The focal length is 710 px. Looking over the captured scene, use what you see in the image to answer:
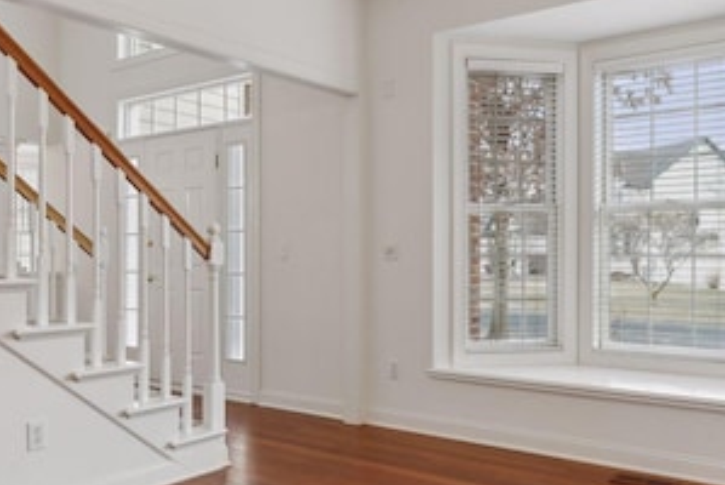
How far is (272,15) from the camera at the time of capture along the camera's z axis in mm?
4076

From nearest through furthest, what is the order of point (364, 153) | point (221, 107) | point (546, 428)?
point (546, 428), point (364, 153), point (221, 107)

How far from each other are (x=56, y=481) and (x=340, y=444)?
1.59m

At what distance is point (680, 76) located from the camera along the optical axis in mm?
4094

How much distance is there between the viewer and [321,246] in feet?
16.5

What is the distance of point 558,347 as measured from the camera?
4.41m

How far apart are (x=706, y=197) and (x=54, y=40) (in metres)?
6.28

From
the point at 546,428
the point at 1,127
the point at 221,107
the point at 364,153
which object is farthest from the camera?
the point at 1,127

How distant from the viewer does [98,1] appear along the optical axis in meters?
3.23

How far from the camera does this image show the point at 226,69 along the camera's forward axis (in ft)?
19.0

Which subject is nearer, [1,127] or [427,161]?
[427,161]

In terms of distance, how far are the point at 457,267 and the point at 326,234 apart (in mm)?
1033

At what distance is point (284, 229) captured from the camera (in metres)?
5.28

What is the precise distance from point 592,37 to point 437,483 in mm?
2860

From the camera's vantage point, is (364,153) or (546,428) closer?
(546,428)

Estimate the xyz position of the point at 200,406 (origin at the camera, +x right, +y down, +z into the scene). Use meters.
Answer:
(-1.13, 1.17, 5.08)

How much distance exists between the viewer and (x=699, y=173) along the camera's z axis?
3997 millimetres

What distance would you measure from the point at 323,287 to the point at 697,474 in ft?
8.76

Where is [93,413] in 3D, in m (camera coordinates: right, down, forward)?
(-1.19, 0.77, 3.24)

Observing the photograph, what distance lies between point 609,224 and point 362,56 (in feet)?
6.38

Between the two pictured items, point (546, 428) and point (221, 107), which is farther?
point (221, 107)

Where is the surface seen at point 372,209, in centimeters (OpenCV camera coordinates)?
(8, -21, 471)

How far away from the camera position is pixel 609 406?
3677mm
